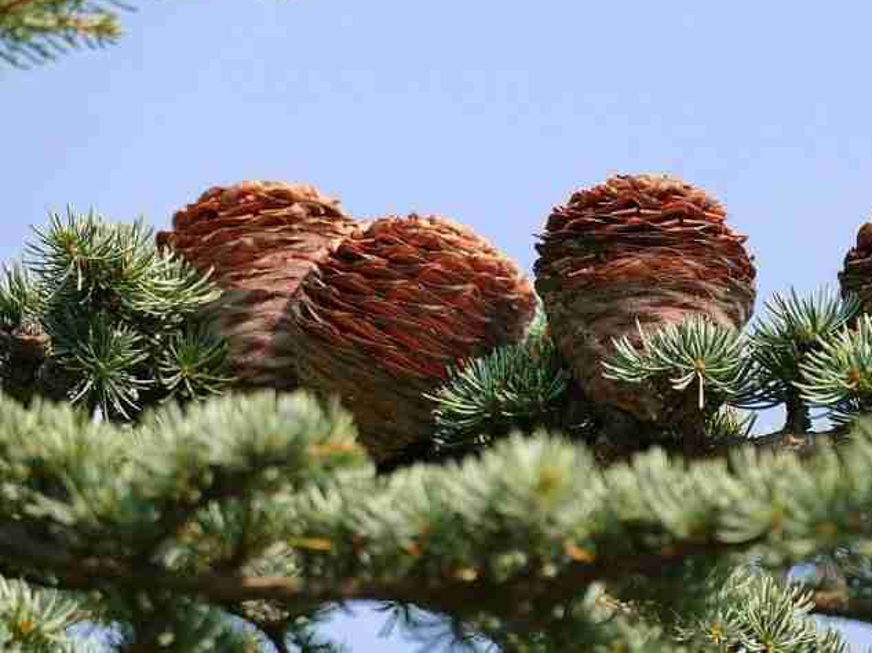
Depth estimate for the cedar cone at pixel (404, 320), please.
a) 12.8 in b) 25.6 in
b
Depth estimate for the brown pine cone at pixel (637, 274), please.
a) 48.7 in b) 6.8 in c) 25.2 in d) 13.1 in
c
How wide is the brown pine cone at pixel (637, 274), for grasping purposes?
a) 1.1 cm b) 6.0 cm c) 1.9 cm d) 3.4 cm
b
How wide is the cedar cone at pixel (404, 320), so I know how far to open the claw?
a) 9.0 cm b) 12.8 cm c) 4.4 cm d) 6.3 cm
d
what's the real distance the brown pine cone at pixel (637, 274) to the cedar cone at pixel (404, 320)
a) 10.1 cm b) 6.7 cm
b
